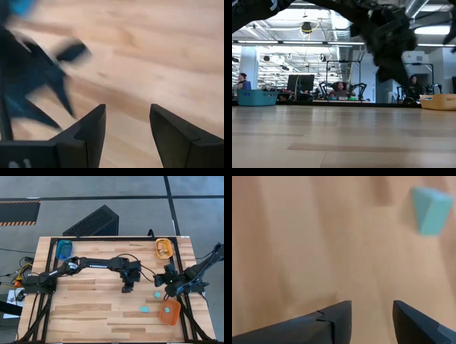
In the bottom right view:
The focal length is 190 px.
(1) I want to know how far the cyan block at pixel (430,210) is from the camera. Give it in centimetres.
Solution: It's roughly 19.9 cm from the lens.
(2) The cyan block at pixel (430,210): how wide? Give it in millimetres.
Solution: Best guess: 39 mm.
